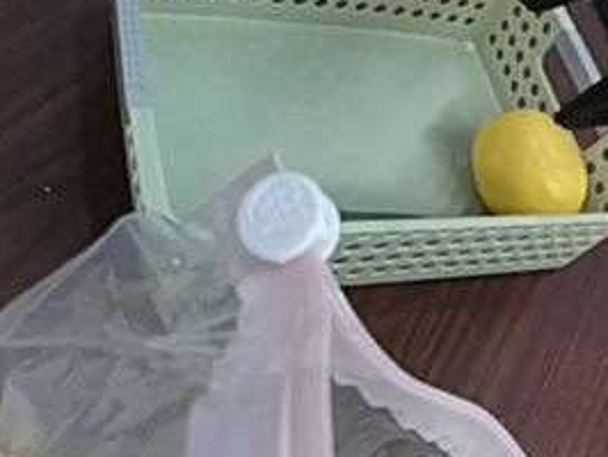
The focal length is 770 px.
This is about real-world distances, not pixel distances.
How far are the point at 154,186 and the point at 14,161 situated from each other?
12.0 cm

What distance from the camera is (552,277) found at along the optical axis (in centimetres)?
46.9

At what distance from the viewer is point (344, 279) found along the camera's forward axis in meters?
0.40

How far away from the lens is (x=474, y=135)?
50.5cm

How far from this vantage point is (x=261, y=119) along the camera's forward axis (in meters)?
0.45

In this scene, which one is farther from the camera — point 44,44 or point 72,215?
point 44,44

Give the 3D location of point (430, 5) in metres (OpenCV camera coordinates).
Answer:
(0.086, -0.155, 0.513)

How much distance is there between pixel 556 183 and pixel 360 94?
0.453 feet

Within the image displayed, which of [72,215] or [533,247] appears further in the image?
[533,247]

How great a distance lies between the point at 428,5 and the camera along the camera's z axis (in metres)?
0.51

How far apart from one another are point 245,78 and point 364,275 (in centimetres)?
14.4

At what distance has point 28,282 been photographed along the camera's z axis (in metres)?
0.35

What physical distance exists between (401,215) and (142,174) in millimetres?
189

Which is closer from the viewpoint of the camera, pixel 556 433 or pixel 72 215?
pixel 72 215

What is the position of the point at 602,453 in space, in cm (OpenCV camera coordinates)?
(17.5, 13.3, 41.6)

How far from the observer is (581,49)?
0.47 m

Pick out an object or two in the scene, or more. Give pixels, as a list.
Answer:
- zipper (275, 423)

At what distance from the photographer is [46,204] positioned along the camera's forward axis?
1.244ft
